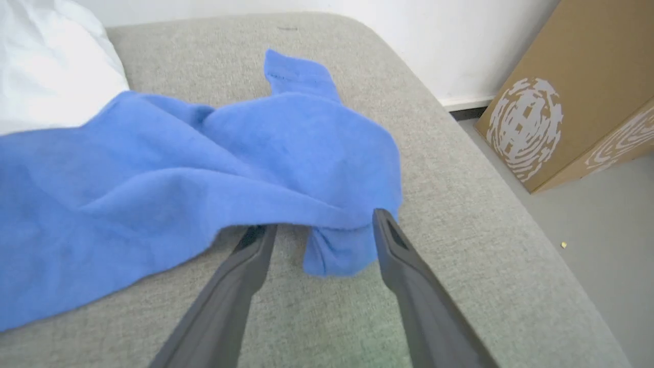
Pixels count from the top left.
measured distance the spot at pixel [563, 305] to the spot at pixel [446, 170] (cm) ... 9.7
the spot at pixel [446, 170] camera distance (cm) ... 17.1
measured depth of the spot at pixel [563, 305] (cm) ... 12.8
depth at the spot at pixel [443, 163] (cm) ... 17.5
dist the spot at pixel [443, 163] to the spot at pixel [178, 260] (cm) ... 16.8
